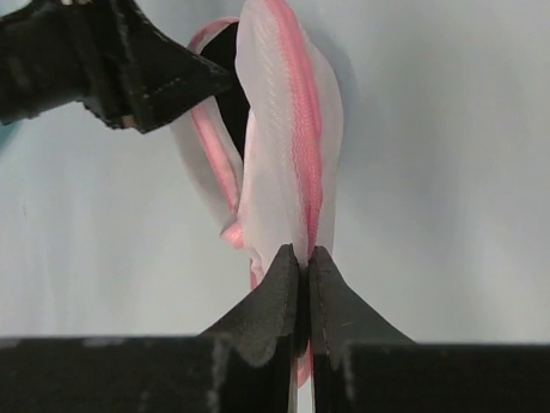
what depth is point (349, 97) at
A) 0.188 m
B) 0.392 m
B) 0.392 m
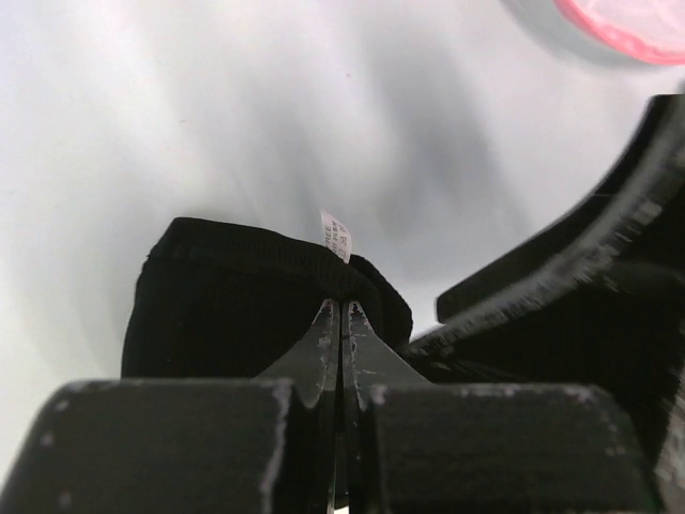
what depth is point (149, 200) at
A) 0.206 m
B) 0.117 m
A) 0.206 m
